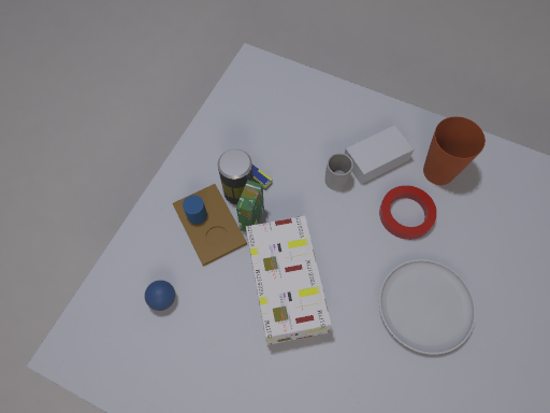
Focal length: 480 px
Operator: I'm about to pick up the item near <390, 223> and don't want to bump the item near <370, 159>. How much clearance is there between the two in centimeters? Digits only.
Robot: 4.9
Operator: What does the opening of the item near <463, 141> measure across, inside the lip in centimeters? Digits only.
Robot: 9.4
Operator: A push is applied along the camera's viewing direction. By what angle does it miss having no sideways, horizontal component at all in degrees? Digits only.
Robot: 25
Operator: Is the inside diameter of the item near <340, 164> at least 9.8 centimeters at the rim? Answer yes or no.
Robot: No
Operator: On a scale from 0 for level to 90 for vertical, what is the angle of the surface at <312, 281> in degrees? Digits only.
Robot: 0
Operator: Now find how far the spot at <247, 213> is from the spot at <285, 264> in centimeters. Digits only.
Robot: 11.7
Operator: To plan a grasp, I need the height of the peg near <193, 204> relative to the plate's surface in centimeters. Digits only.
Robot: 5.0
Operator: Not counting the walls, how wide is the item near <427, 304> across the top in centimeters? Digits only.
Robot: 17.2
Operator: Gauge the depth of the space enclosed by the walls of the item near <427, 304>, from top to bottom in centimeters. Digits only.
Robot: 1.5
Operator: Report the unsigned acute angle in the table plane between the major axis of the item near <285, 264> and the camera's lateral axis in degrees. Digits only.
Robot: 79
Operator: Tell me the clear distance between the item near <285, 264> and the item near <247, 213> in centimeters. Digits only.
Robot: 1.2
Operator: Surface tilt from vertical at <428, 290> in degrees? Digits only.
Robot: 90
